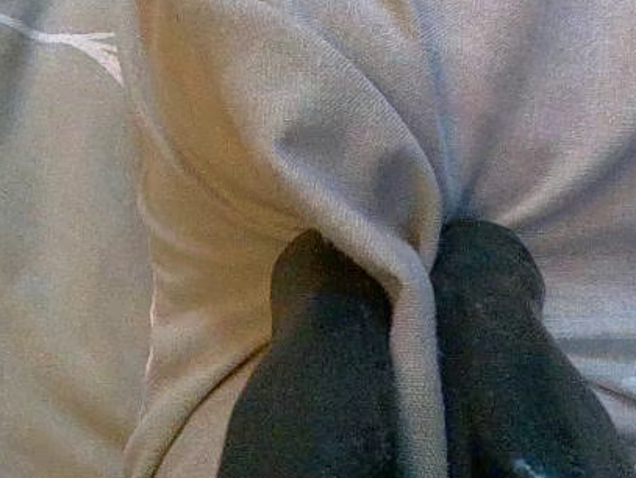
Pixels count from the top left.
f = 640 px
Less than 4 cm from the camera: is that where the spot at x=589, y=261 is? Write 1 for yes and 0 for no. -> 0
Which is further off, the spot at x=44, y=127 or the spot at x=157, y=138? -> Looking at the spot at x=44, y=127 and the spot at x=157, y=138, the one further back is the spot at x=44, y=127.
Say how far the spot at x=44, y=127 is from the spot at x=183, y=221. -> The direct distance between the spot at x=44, y=127 and the spot at x=183, y=221 works out to 5.4 cm.
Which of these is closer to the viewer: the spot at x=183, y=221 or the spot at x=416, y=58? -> Comparing the spot at x=183, y=221 with the spot at x=416, y=58, the nearer to the camera is the spot at x=416, y=58.
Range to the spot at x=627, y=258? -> From the viewpoint of this photo, the spot at x=627, y=258 is 9.7 cm away.
